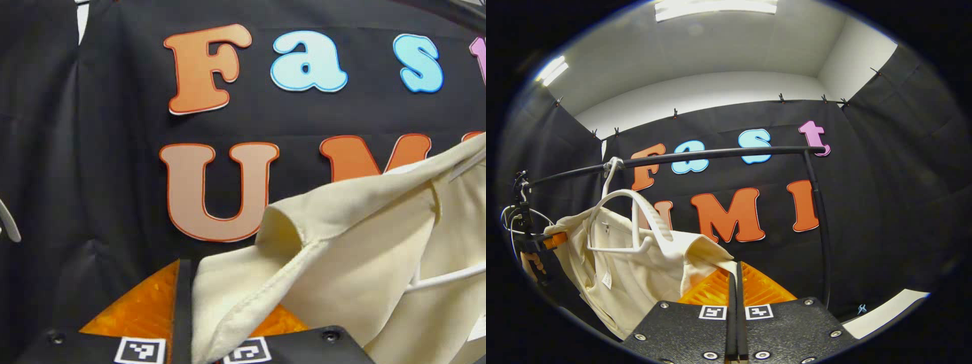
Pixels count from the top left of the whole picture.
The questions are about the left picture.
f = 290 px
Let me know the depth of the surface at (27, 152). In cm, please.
51.5 centimetres
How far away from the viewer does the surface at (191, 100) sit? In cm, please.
74.8 centimetres
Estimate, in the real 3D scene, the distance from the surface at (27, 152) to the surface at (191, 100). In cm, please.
46.7 centimetres
